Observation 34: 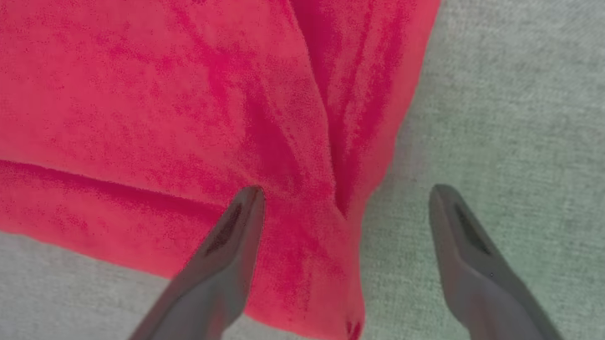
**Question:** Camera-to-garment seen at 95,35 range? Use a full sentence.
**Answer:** Seen from the camera, the garment seen at 95,35 lies at a depth of 4.6 in.

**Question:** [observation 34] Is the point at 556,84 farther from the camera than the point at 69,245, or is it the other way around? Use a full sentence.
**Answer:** Of the point at 556,84 and the point at 69,245, the more remote from the camera is the point at 69,245.

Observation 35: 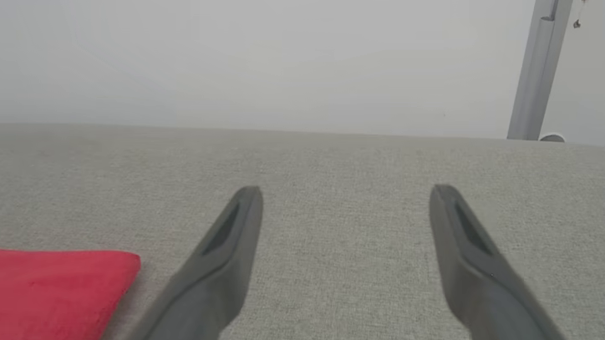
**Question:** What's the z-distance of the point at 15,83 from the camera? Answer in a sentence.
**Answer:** The distance from the camera to the point at 15,83 comes out to 28.0 in.

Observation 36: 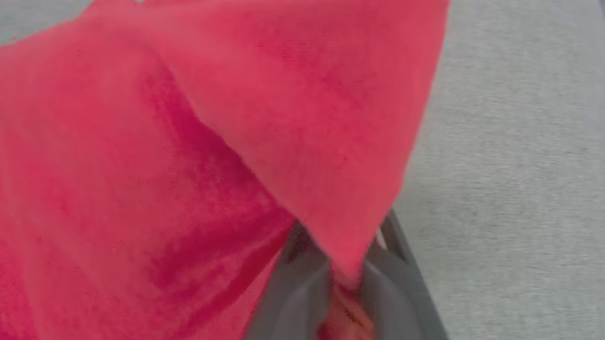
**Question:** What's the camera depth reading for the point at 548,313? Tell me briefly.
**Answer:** The point at 548,313 sits 8.6 in from the camera.

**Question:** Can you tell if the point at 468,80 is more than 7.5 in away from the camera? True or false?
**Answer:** true

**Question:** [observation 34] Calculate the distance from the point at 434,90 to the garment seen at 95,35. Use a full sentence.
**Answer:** A string stretched from the point at 434,90 to the garment seen at 95,35 would measure 3.7 in.

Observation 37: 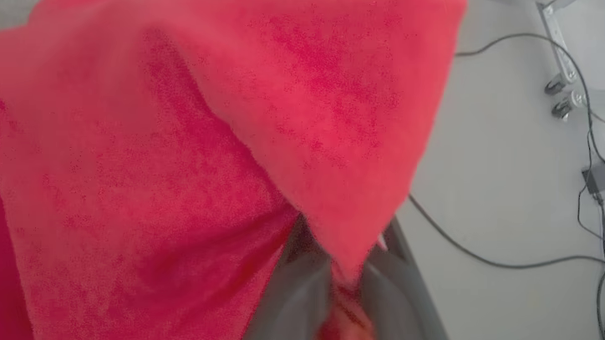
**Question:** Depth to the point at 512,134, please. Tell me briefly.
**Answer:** The point at 512,134 sits 30.6 in from the camera.

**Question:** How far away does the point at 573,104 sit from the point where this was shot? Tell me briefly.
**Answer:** The point at 573,104 is at a depth of 31.2 in.

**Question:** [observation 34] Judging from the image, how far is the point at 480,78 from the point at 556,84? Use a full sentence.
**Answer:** A straight line from the point at 480,78 to the point at 556,84 would be 0.7 in long.

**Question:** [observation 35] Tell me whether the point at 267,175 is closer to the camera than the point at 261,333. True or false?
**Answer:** false

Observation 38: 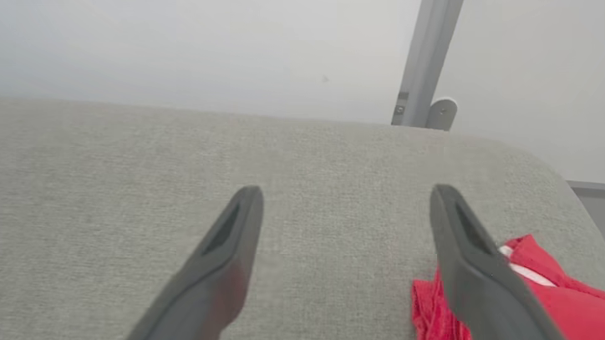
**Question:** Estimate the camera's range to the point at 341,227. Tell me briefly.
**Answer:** The camera depth at the point at 341,227 is 12.8 in.

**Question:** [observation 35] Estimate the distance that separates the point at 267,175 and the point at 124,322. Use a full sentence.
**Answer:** The real-world distance between the point at 267,175 and the point at 124,322 is approximately 6.8 in.

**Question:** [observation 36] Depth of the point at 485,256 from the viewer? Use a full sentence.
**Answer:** Measured from the camera, the point at 485,256 is 8.8 in away.

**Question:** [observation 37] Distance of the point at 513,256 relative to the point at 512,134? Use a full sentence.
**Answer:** As the crow flies, the point at 512,134 to the point at 513,256 is 9.1 in.

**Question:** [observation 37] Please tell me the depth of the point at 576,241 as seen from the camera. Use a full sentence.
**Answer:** The z-distance from the camera to the point at 576,241 is 30.0 in.

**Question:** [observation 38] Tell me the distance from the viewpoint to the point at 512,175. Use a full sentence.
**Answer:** Seen from the camera, the point at 512,175 lies at a depth of 15.7 in.

